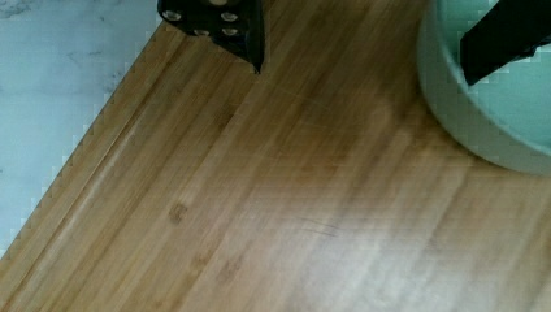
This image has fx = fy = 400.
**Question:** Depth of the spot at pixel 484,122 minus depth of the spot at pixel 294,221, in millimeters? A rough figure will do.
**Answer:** -44

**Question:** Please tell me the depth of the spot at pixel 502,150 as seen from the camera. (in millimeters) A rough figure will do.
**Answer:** 157

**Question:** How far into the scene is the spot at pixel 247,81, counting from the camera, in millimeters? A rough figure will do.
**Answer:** 207

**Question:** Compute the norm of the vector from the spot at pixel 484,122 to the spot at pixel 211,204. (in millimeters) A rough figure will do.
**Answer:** 125

